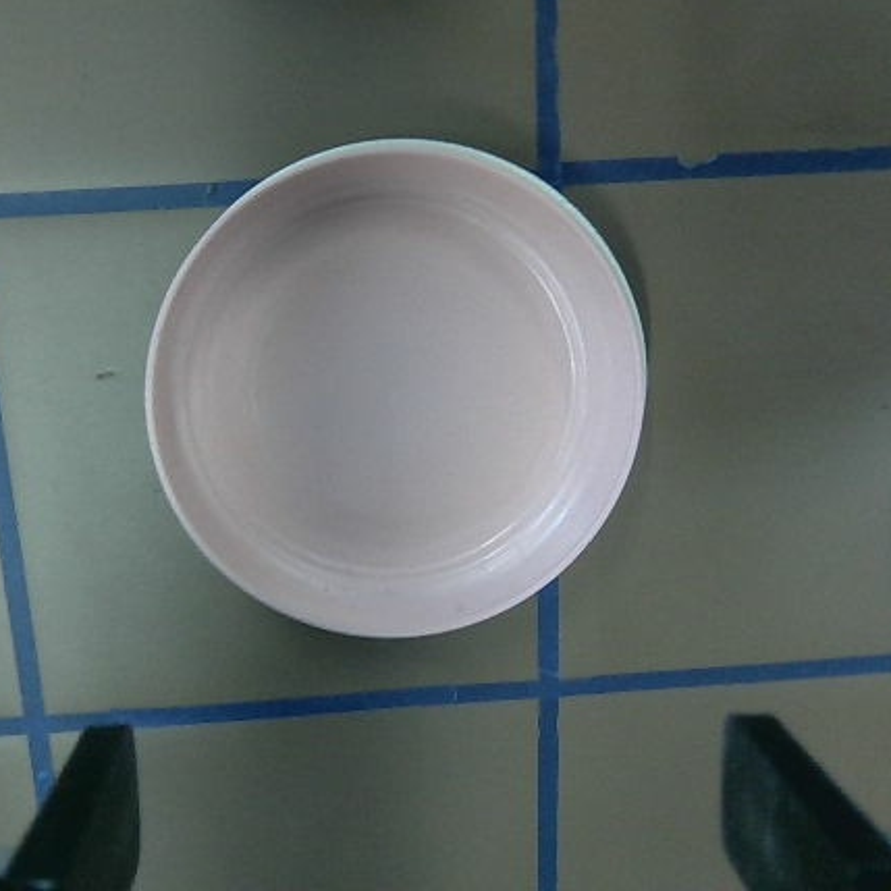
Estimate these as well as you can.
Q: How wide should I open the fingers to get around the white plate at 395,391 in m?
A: 0.199
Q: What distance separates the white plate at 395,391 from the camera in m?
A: 0.401
